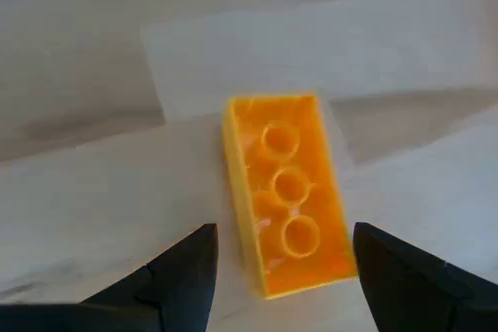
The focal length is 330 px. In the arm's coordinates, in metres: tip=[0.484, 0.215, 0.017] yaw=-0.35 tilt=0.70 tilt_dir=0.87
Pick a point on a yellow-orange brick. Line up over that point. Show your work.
Yellow-orange brick: at (287, 204)
Spot straight below the gripper: (289, 235)
Gap right in the picture ≈ -0.002 m
Gap up in the picture ≈ 0.009 m
Picture right, in the arm's axes = (cos(yaw), sin(yaw)) = (cos(-0.35), sin(-0.35)) = (0.939, -0.343)
Picture up, in the arm's axes = (-sin(yaw), cos(yaw)) = (0.343, 0.939)
Move = gap right * picture right + gap up * picture up = -0.002 * (0.939, -0.343) + 0.009 * (0.343, 0.939) = (0.001, 0.009) m
Goal = tip + move = (0.484, 0.215) + (0.001, 0.009) = (0.485, 0.224) m
Length of the move = sqrt(0.001^2 + 0.009^2) = 0.009 m
Lined up to begin with (within 0.02 m)? 0.009 < 0.02, so yes
